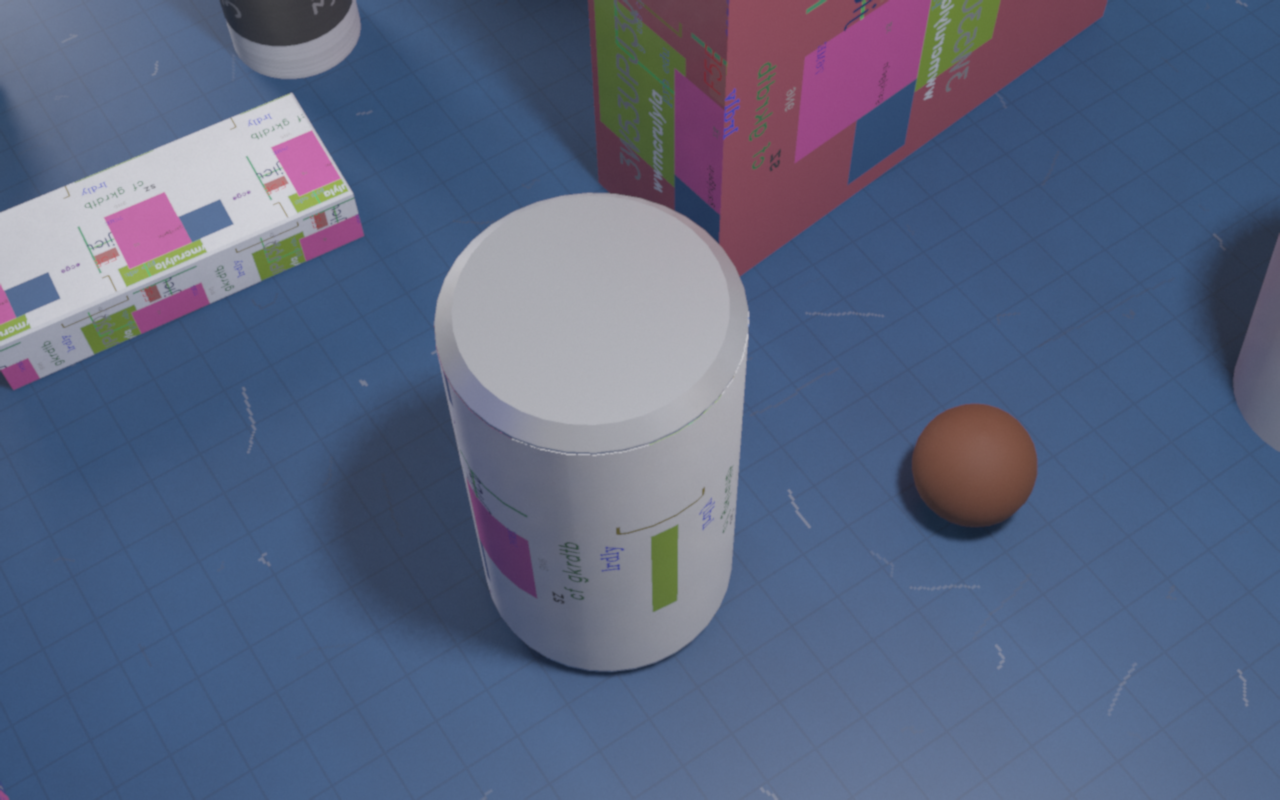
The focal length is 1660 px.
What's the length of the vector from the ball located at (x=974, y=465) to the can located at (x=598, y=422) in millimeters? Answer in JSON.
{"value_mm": 137}
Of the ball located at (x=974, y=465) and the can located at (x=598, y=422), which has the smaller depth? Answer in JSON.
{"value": "can"}
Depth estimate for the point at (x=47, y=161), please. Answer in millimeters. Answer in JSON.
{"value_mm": 526}
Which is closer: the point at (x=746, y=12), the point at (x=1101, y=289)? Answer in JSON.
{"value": "point at (x=746, y=12)"}
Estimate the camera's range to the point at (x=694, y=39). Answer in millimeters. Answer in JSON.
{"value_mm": 417}
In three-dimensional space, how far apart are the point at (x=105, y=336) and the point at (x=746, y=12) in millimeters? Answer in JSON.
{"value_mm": 213}
